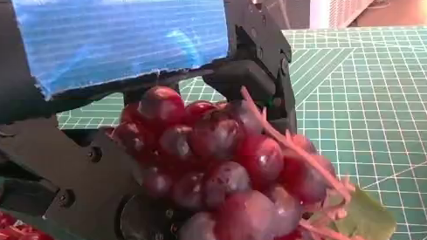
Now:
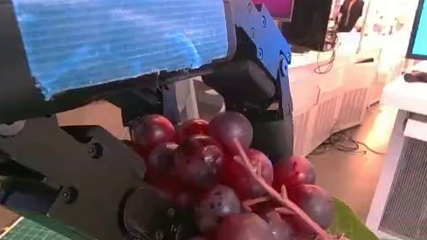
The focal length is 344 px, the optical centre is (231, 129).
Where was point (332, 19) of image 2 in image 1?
out of view
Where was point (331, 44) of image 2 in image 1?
out of view
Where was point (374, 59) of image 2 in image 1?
out of view
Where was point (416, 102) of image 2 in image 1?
out of view
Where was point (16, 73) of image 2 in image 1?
on the gripper
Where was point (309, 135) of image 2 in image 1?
out of view
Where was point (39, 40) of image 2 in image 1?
on the gripper
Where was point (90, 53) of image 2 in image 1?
on the gripper
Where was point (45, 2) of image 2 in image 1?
on the gripper
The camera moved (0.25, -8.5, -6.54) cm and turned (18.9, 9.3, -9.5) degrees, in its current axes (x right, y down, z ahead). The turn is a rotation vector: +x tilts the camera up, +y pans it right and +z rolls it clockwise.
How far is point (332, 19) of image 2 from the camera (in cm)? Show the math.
In image 1: out of view, so can't triangulate
Depth ≈ 208.9 cm
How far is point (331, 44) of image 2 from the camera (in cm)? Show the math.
In image 1: out of view, so can't triangulate
Depth ≈ 222.0 cm
